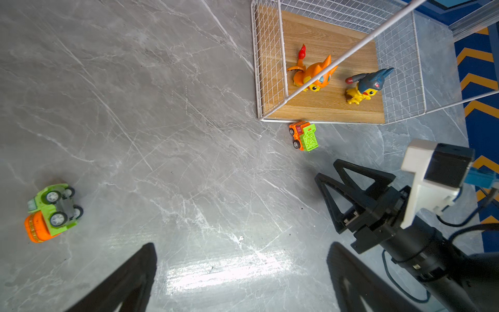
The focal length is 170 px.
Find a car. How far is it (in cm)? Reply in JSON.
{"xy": [56, 213], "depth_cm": 17.6}
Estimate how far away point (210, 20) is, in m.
0.28
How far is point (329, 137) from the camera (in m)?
0.34
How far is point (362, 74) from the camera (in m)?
0.31
